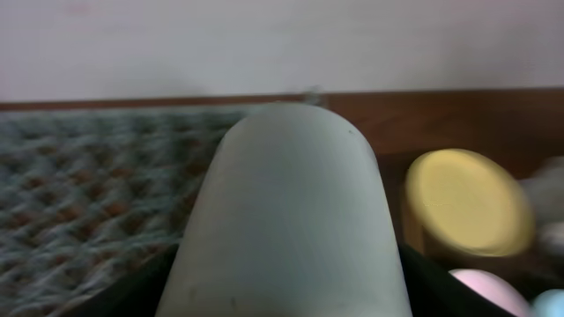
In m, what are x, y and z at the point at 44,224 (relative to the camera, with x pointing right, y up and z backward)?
(-0.309, -0.084, -0.364)

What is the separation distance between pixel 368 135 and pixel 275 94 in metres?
0.193

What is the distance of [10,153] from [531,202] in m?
0.788

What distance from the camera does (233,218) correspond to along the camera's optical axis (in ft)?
0.238

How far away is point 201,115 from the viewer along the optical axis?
474 millimetres

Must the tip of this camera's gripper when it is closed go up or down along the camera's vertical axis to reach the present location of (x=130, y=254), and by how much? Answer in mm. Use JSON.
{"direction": "down", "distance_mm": 86}

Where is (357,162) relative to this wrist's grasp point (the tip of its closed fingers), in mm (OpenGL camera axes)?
(25, 32, 0)

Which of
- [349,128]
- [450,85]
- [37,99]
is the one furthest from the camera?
[450,85]

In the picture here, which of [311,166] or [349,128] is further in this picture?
[349,128]

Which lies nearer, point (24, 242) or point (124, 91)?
point (24, 242)

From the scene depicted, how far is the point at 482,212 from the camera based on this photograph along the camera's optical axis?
46.4cm

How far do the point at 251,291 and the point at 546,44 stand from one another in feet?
2.519

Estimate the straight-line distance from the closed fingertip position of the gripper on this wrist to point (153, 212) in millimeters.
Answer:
345

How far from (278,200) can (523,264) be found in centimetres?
52.8

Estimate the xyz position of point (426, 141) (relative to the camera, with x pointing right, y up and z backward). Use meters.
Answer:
(0.269, 0.033, -0.542)

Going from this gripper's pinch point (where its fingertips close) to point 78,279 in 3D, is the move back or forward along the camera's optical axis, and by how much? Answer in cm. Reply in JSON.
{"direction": "forward", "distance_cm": 24.0}

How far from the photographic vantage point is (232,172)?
8.7 cm

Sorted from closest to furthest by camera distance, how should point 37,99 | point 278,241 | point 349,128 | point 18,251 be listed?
point 278,241 → point 349,128 → point 18,251 → point 37,99

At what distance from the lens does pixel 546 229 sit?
1.457 ft

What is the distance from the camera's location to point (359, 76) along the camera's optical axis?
0.550 meters

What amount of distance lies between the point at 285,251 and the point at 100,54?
48.6cm

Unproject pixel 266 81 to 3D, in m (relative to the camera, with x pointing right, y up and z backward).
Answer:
(-0.032, 0.142, -0.524)

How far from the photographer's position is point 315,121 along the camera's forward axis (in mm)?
102

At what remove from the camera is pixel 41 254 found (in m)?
0.346

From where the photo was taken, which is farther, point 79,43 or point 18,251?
point 79,43

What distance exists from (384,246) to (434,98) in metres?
0.625

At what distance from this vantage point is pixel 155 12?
387 millimetres
